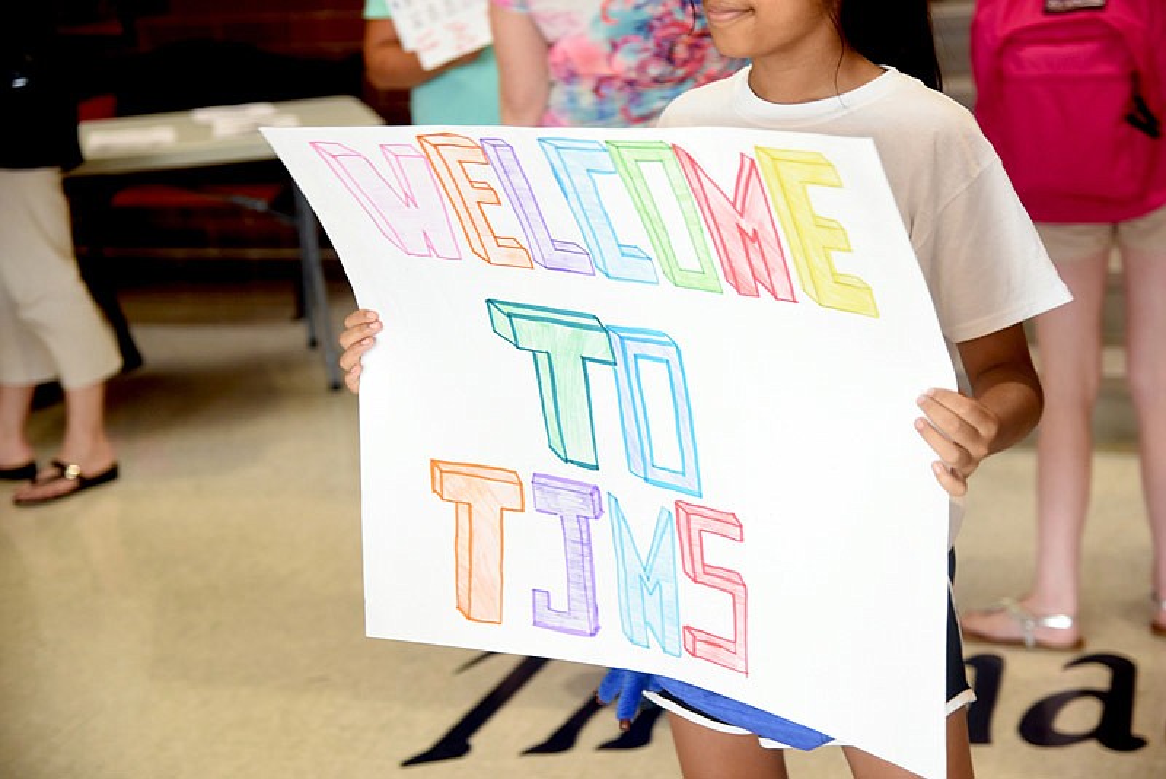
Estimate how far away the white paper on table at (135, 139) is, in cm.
738.2
